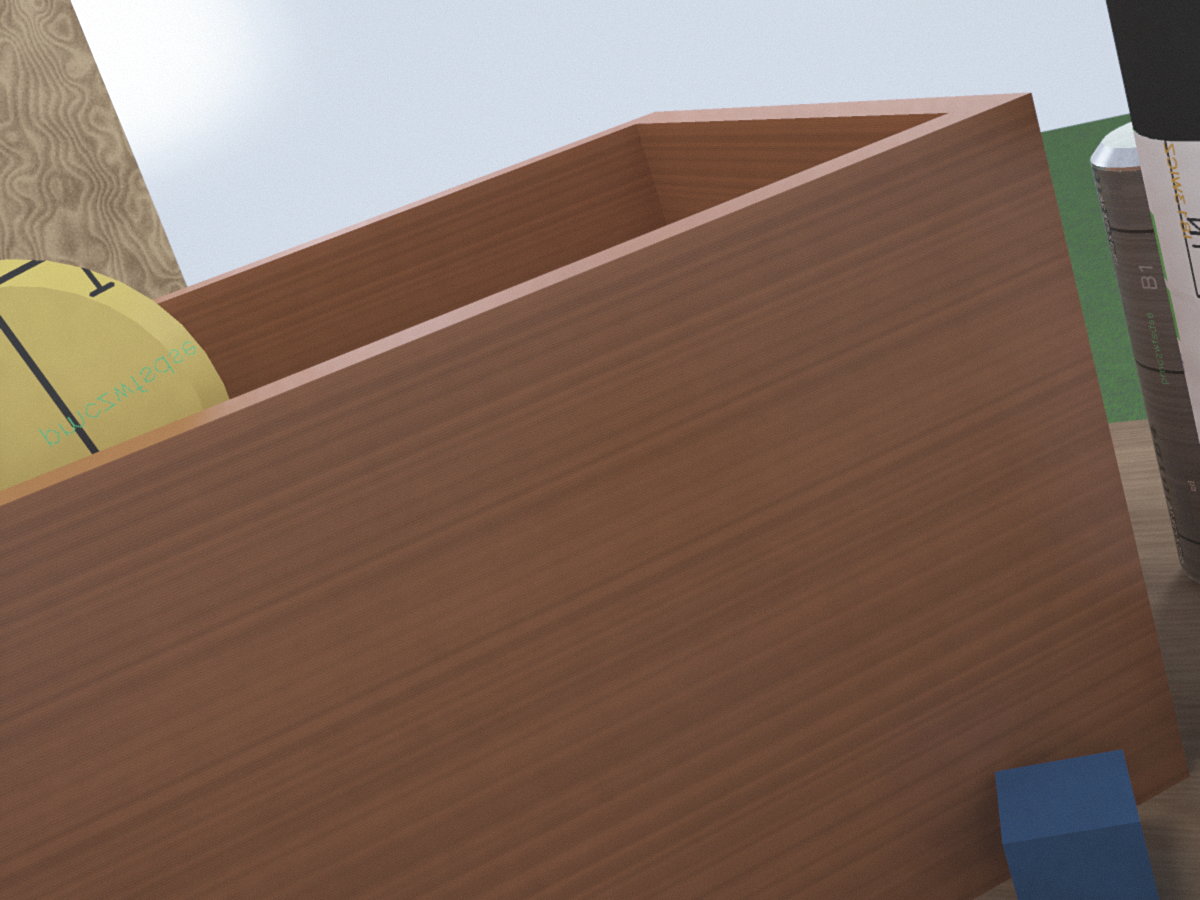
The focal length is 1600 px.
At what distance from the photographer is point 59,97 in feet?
2.56

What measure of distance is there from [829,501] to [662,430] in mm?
42

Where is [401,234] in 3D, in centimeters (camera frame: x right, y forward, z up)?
(-6.0, 48.3, 6.5)

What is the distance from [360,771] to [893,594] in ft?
0.39

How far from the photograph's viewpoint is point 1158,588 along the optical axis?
477 mm

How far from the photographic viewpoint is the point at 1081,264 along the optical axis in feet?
10.87

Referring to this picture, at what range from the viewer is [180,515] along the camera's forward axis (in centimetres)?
28.6

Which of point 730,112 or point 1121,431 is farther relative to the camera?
point 1121,431

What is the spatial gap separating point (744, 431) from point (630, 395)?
0.087ft

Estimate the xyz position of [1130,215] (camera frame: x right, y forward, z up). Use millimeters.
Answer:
(141, 426, 63)

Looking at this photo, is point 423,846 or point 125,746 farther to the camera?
point 423,846

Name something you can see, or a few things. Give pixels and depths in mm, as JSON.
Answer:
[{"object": "block", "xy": [1074, 830], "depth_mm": 333}]

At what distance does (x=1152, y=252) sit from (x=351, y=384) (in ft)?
0.78

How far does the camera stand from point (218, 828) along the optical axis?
299 millimetres

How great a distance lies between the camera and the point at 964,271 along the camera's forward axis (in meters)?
0.34

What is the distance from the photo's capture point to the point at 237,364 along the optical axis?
18.57 inches

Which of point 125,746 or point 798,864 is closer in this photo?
point 125,746

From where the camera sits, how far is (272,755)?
0.986 feet
